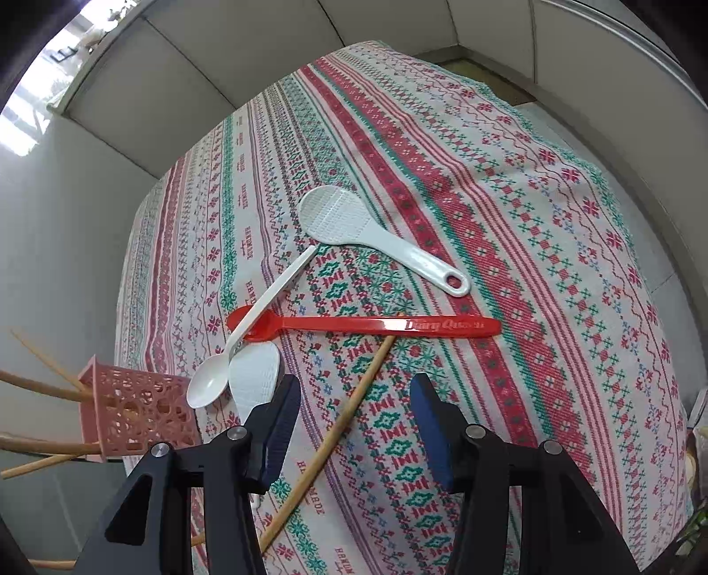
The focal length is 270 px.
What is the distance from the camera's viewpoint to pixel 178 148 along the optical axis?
0.685 metres

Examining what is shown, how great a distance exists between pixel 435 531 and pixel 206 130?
109.0cm

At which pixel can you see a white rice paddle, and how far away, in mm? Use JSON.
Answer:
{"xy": [376, 239], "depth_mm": 179}

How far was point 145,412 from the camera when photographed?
15.7 centimetres

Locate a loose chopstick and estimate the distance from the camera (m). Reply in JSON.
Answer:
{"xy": [336, 434], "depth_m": 0.159}

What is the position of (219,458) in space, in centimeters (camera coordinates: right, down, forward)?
(-4.0, 4.3, 6.4)

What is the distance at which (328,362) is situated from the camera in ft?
0.569

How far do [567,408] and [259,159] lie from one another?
373 millimetres

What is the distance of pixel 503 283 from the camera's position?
14.6cm

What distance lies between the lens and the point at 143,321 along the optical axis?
287 millimetres

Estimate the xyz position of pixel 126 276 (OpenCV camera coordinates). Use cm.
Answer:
(-40.5, -6.1, 35.4)

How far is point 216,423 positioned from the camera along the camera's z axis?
0.640 ft

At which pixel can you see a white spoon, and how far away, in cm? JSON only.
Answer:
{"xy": [252, 316], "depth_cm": 19.1}

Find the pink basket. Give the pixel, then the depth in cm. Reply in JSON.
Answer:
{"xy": [133, 412], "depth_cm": 14.6}

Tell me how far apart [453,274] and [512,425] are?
9.6 centimetres

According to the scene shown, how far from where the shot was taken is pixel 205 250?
265 mm

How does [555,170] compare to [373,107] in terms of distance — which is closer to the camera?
[555,170]

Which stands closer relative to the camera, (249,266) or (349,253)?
(349,253)

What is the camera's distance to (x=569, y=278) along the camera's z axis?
0.129 m

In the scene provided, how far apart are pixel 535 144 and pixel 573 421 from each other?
8.05 inches

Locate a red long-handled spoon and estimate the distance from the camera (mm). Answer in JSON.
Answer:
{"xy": [376, 326], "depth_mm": 164}
